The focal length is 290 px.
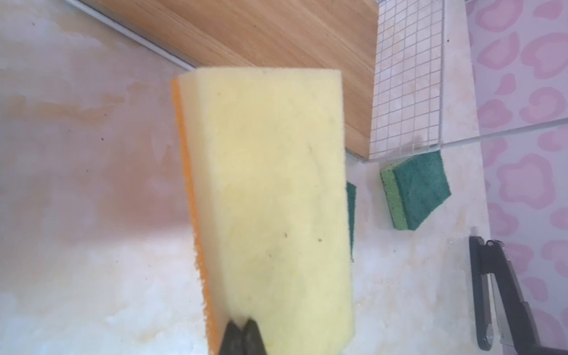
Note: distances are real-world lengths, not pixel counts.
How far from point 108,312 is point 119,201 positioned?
6.0cm

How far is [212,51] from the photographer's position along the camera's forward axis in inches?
8.01

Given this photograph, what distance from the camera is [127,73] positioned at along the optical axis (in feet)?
0.566

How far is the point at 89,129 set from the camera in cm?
15.3

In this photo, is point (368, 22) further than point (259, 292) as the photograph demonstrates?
Yes

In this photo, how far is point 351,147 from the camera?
1.000ft

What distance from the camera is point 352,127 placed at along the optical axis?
31.0 centimetres

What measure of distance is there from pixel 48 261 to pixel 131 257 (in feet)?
0.138

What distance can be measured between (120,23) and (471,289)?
22.56 inches

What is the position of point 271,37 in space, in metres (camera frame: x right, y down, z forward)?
(-0.013, -0.112, 0.244)

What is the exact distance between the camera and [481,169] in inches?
23.01

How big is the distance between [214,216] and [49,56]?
14.9 centimetres

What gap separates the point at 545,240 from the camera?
57.9cm

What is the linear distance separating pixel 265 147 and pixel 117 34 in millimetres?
150

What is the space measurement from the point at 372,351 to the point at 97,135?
1.043ft

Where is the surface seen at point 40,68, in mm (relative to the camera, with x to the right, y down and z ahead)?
(-136, -57, 140)

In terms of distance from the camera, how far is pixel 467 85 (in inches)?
23.17

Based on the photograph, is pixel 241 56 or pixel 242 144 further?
pixel 241 56

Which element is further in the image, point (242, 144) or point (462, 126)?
point (462, 126)

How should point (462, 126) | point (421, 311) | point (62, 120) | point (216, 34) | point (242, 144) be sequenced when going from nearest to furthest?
point (242, 144)
point (62, 120)
point (216, 34)
point (421, 311)
point (462, 126)

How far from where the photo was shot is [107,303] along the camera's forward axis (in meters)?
0.153

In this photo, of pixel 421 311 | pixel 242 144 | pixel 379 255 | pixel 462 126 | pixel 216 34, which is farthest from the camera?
pixel 462 126

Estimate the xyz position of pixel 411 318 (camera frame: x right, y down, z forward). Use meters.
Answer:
(0.147, 0.157, 0.372)
